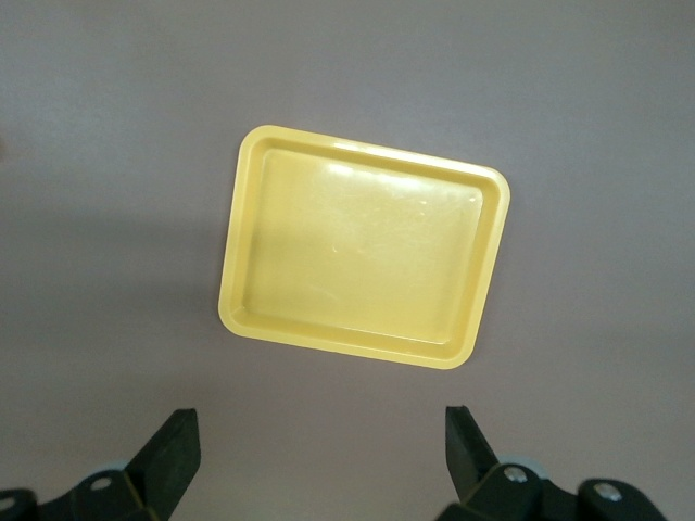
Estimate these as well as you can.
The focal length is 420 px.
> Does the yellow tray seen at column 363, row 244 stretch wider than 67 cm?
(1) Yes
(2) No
2
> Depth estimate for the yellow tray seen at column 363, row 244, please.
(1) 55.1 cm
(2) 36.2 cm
1
